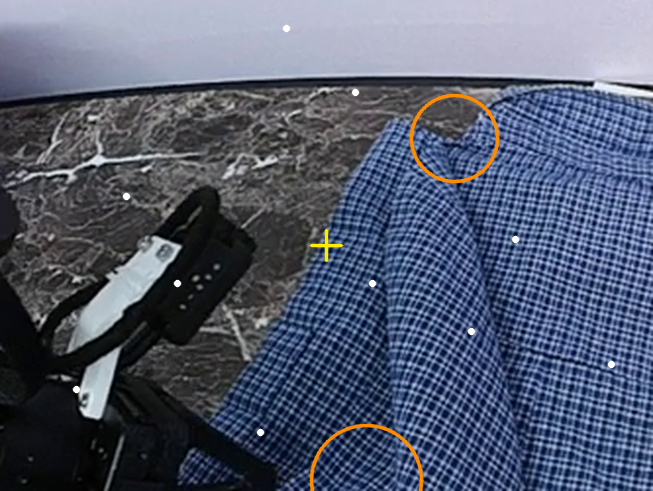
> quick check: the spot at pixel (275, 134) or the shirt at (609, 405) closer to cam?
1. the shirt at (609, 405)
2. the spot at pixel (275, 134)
1. the shirt at (609, 405)
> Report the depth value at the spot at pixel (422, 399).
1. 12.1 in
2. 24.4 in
1. 12.1 in
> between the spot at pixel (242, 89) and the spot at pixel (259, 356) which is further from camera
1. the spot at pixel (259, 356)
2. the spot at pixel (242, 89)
2. the spot at pixel (242, 89)
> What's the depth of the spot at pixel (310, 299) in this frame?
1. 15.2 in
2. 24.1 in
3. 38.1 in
1. 15.2 in
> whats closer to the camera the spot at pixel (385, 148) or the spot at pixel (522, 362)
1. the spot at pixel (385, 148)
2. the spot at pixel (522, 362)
2. the spot at pixel (522, 362)
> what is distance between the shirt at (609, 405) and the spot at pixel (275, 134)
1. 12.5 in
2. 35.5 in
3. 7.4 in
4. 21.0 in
1. 12.5 in
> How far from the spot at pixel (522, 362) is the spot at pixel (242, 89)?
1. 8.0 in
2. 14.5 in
2. 14.5 in
